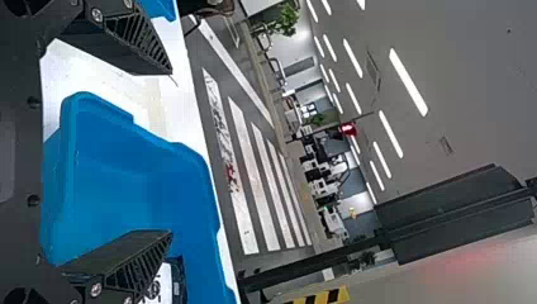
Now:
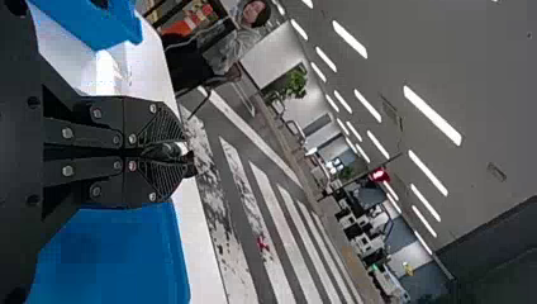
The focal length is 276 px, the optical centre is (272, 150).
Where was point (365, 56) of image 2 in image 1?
[362, 6]
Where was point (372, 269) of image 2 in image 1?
[323, 209]
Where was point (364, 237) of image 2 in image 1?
[321, 181]
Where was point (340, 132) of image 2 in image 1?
[320, 78]
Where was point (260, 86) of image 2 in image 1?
[248, 13]
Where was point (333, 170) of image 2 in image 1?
[306, 114]
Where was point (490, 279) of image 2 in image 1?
[406, 231]
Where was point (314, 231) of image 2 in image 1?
[278, 169]
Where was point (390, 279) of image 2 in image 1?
[336, 219]
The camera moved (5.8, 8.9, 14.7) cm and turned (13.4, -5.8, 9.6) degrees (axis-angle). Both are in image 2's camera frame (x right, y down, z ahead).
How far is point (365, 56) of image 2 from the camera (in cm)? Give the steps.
In image 1: (362, 6)
Lens distortion: small
Corrected for the turn = (362, 6) rotated by (-13.4, 5.8, -9.6) degrees = (365, 63)
Shift in y = 63 − 56 = 7 px, too small to triangulate
Depth ≈ 541.0 cm
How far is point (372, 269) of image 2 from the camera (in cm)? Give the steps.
In image 1: (323, 209)
Lens distortion: small
Corrected for the turn = (323, 209) rotated by (-13.4, 5.8, -9.6) degrees = (374, 271)
Shift in x = 374 − 372 = 2 px, too small to triangulate
Depth ≈ 805.6 cm
